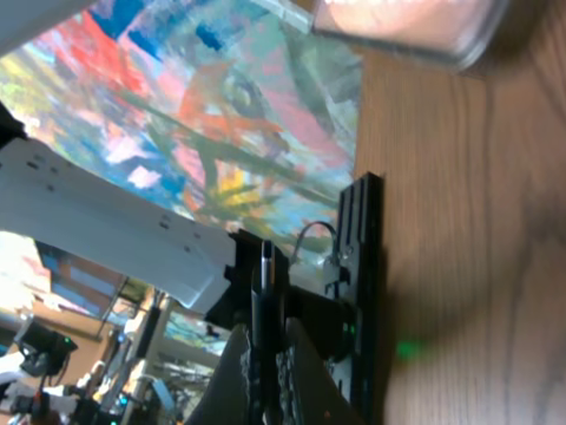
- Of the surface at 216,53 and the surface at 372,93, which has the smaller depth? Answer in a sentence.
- In the comparison between the surface at 216,53 and the surface at 372,93, the closer to the camera is the surface at 372,93.
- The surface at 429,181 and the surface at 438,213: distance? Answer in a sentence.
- The distance separating the surface at 429,181 and the surface at 438,213 is roughly 44 millimetres.
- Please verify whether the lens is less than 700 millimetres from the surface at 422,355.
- yes
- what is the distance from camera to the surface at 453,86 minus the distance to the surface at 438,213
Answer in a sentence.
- From the camera, the surface at 453,86 is more distant than the surface at 438,213 by 57 millimetres.
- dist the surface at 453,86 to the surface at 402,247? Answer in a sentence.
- From the surface at 453,86 to the surface at 402,247 it is 190 millimetres.
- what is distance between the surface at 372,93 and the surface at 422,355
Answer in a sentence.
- In the real scene, the surface at 372,93 and the surface at 422,355 are separated by 421 millimetres, point to point.
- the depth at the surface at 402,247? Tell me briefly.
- The surface at 402,247 is at a depth of 403 millimetres.
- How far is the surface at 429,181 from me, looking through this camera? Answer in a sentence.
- From where the picture was taken, the surface at 429,181 is about 407 millimetres away.
